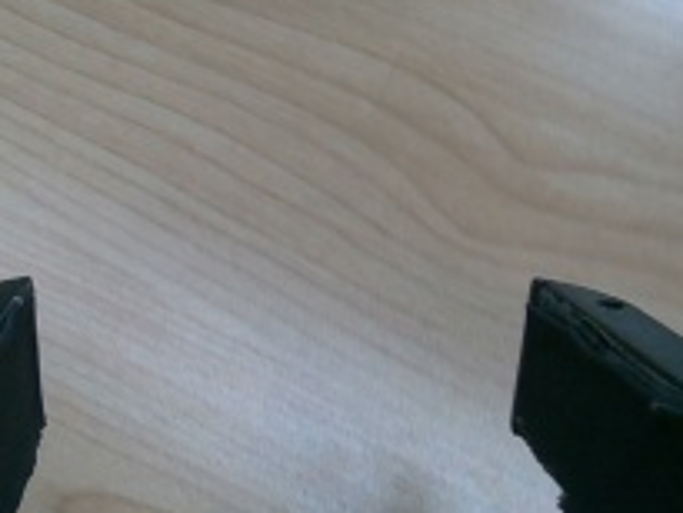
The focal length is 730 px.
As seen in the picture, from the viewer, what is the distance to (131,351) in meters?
0.15

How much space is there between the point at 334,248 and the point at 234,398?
0.135ft

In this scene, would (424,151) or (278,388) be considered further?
(424,151)

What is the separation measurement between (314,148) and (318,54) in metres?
0.03

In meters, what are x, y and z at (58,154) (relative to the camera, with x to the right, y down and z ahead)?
(-0.069, -0.025, 0.169)

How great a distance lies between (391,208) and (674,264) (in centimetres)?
6.1

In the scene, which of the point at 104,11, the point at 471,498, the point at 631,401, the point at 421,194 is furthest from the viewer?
the point at 104,11

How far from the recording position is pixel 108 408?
0.14 metres

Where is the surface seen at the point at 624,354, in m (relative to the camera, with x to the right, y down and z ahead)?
(0.030, 0.011, 0.085)

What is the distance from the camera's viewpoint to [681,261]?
171 millimetres

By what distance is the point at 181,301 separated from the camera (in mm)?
154

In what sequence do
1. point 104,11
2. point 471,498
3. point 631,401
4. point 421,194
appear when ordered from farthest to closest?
1. point 104,11
2. point 421,194
3. point 471,498
4. point 631,401

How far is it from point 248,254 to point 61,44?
0.270 feet

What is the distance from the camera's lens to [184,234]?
162 mm

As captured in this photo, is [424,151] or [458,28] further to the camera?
[458,28]

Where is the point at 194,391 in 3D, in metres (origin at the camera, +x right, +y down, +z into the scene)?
(-0.030, 0.028, 0.144)

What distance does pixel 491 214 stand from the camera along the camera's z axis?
172mm

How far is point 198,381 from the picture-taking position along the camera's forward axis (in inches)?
5.72

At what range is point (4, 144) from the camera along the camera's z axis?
169 millimetres

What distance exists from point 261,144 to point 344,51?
0.04m

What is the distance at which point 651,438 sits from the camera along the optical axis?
0.08 m

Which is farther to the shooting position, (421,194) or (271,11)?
(271,11)

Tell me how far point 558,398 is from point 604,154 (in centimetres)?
10.3
